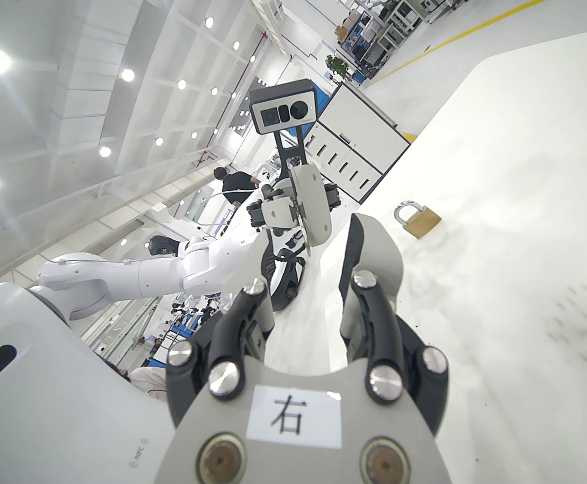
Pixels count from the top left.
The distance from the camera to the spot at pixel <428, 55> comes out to 3.18 m.
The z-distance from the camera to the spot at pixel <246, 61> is 5.56 m.
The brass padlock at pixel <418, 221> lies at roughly 0.31 m from the camera.
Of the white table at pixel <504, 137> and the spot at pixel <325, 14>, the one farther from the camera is the spot at pixel <325, 14>.
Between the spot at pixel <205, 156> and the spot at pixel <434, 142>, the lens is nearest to the spot at pixel <434, 142>.
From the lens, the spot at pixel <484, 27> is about 2.09 m away.
